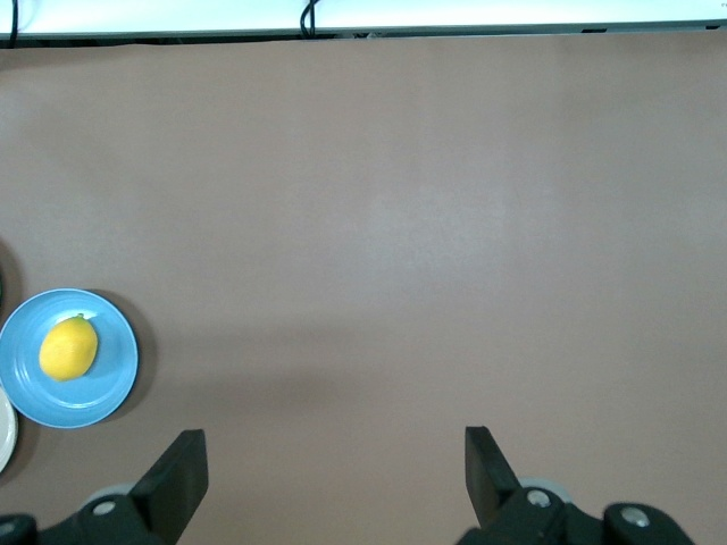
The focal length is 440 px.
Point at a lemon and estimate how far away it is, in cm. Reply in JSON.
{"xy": [69, 345], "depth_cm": 57.5}
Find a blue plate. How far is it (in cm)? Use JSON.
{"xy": [80, 402], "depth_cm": 62.7}
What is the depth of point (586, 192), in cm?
64.0
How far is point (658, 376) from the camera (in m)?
0.64
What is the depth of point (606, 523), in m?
0.10
